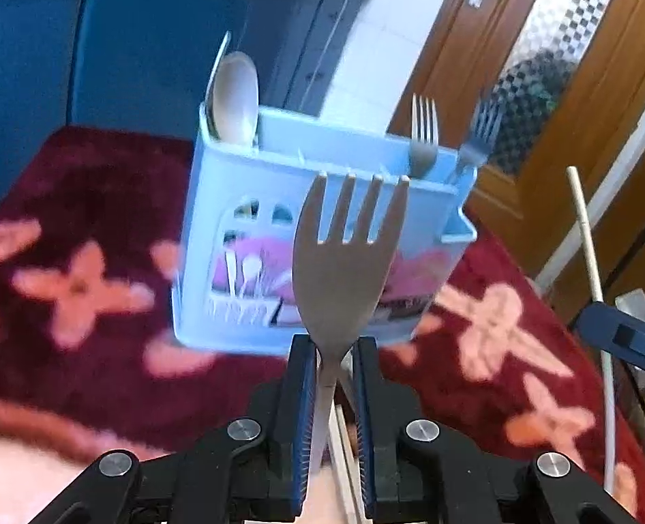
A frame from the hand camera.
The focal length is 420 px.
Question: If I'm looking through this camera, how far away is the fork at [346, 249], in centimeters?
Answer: approximately 11.0 centimeters

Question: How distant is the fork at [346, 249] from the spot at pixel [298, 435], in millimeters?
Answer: approximately 50 millimeters

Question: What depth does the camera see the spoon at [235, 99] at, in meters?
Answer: approximately 0.218 meters

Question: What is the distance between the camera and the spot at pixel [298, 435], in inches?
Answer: approximately 3.2 inches

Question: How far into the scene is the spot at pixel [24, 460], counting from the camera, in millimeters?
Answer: approximately 154 millimeters

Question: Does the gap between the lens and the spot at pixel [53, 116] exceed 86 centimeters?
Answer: no

